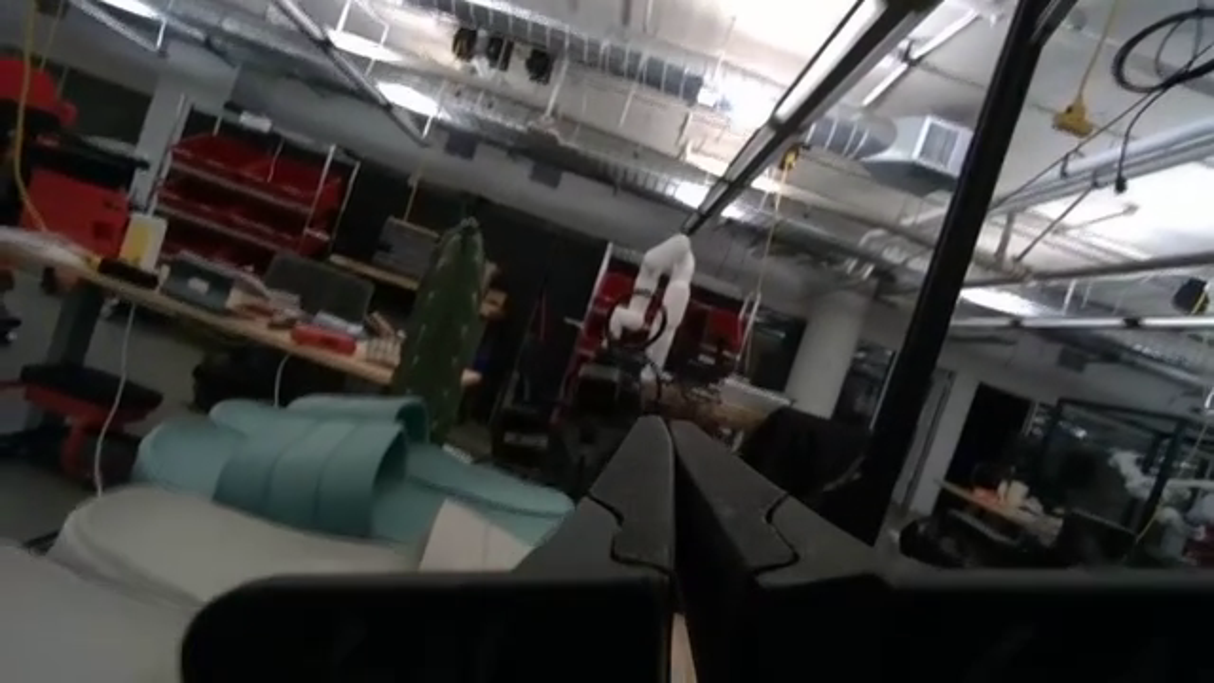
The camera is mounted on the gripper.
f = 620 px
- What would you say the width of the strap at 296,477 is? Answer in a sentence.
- I'd put it at 7.3 cm.
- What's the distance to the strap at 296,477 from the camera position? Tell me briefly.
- Depth: 31.1 cm.
